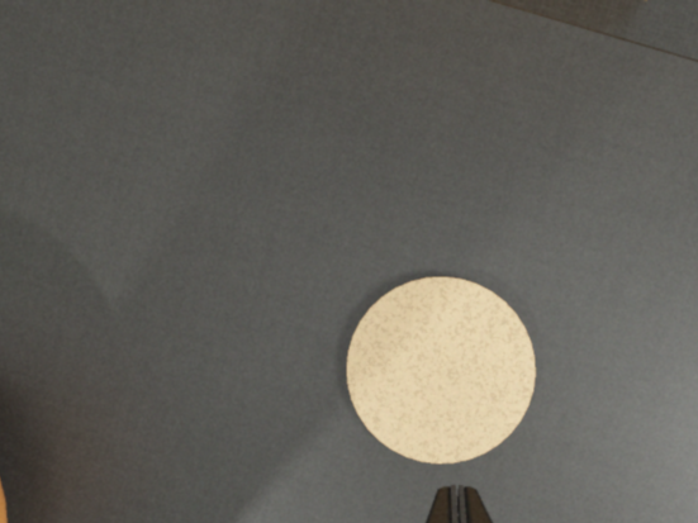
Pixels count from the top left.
Where does point (17, 378) sit, left or right, with respect to the gripper? Tell me briefly.
Answer:
Easy: left.
Left or right: where is point (118, 163) relative to the jaws? Tell me briefly.
Answer:
Left, I think.
How far ahead of the fingertips is the coaster at (441, 370), measured along the gripper's pointing direction? Tell me briefly.
Answer:
Approx. 11.0cm.
